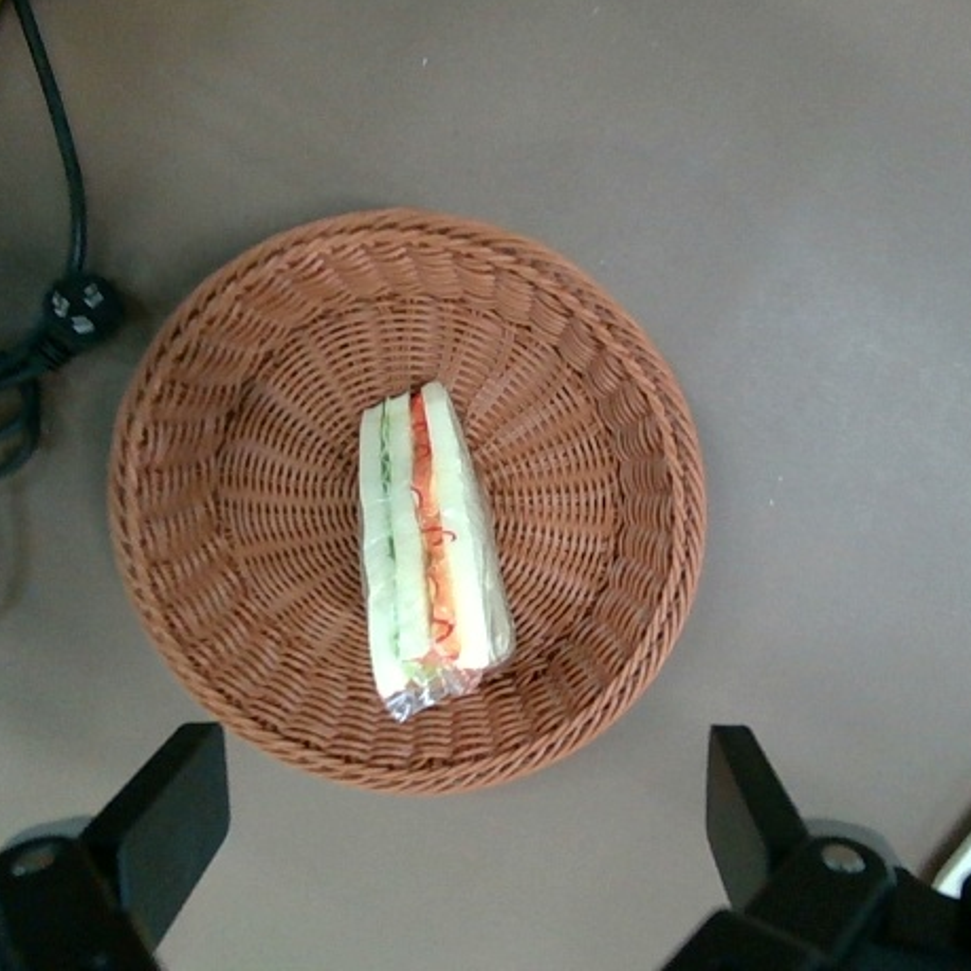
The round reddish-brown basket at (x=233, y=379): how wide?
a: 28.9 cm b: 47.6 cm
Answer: a: 28.9 cm
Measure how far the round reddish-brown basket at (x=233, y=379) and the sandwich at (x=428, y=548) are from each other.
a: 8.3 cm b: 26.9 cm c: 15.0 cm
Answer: c: 15.0 cm
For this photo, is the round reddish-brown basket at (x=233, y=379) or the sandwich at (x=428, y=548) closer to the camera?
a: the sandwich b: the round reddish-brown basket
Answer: a: the sandwich
